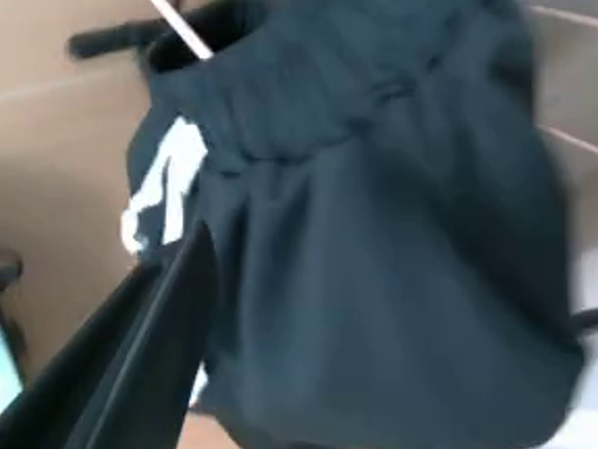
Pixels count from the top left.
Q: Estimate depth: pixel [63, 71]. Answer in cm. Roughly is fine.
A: about 132 centimeters
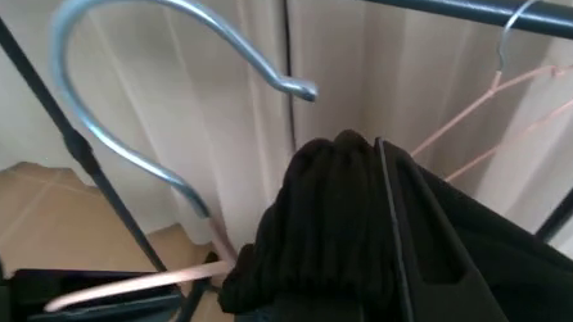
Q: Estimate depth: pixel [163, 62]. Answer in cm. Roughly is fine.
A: about 79 centimeters
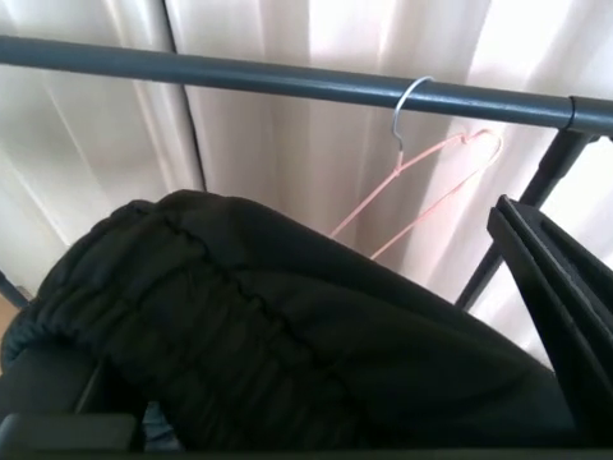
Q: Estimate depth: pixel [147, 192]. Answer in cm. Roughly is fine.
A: about 76 centimeters
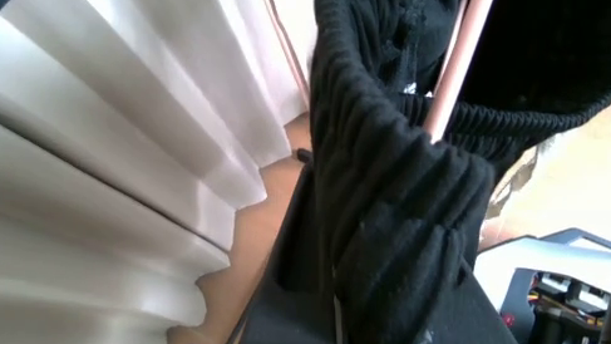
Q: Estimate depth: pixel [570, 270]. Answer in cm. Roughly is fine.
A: about 99 centimeters
